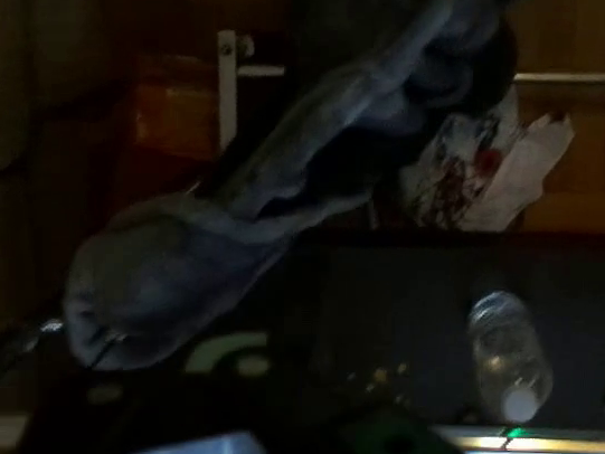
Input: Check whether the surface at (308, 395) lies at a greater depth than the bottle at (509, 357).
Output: No.
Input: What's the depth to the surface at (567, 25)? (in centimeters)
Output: Around 119.2 centimeters.
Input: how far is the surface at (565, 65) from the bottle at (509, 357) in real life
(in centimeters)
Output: Around 66.3 centimeters.
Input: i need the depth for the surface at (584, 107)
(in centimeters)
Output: Around 122.0 centimeters.
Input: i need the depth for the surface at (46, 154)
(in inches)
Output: Around 40.0 inches.
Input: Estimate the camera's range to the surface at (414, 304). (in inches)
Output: Around 32.8 inches.
